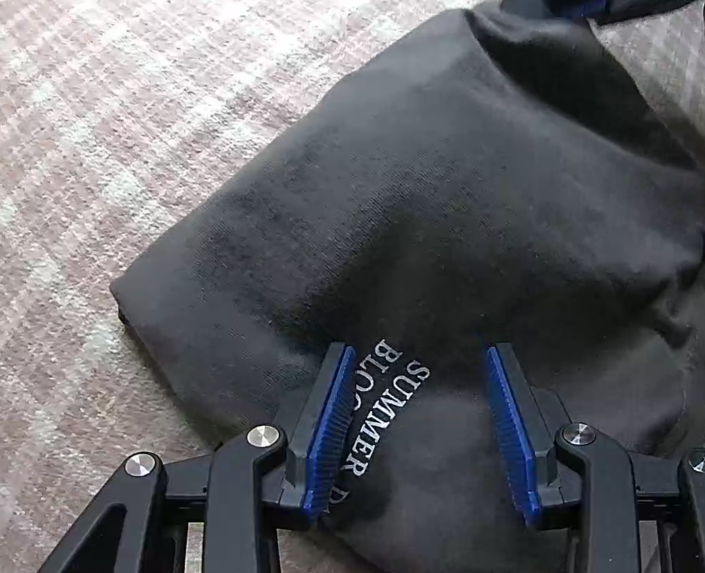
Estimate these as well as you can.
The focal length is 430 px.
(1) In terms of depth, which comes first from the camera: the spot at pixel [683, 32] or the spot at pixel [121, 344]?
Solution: spot at pixel [121, 344]
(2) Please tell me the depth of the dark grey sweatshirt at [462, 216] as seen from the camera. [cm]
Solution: 12.8
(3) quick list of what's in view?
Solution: Dark printed cloth item, plaid textile surface, black gripper with blue pads, part of another dark and blue device at the top
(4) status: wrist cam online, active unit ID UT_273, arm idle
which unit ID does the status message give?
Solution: The active unit ID is UT_273.
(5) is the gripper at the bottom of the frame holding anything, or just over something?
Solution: Its jaws are open over the dark fabric and not gripping it, though they may be touching it.
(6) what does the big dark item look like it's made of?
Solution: Soft woven or knit fabric
